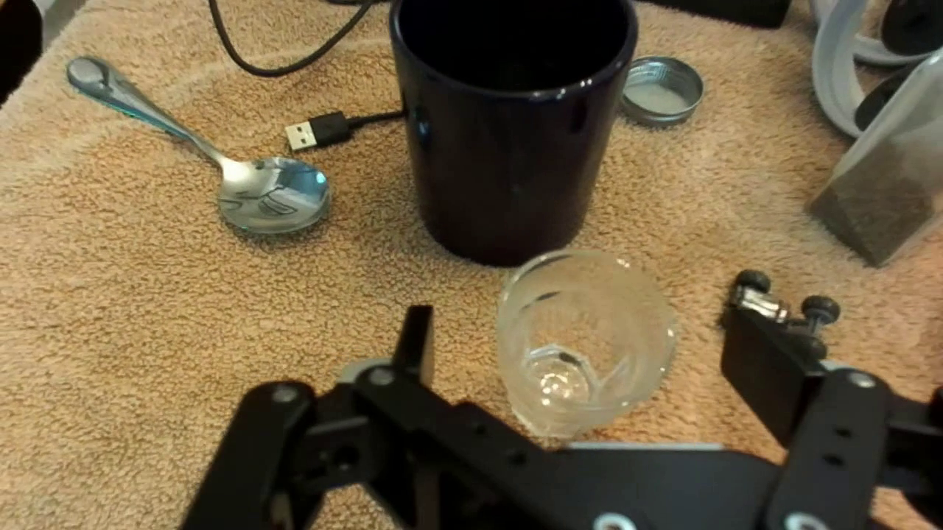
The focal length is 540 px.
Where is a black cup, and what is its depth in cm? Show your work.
Position in the image: (508, 169)
Endpoints: (407, 133), (611, 133)
Apparent size = 611 - 407 = 204 px
True size: about 7.3 cm
Depth = focal length * true size / apparent size = 540 * 7.3 / 204 = 19.3 cm
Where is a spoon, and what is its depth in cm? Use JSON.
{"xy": [272, 194], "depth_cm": 23.3}
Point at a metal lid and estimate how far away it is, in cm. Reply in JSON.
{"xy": [662, 91], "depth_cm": 28.8}
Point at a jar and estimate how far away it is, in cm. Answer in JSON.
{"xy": [884, 185], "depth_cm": 21.6}
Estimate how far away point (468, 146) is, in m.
0.178
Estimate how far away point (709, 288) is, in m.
0.229
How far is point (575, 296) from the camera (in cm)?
22.0
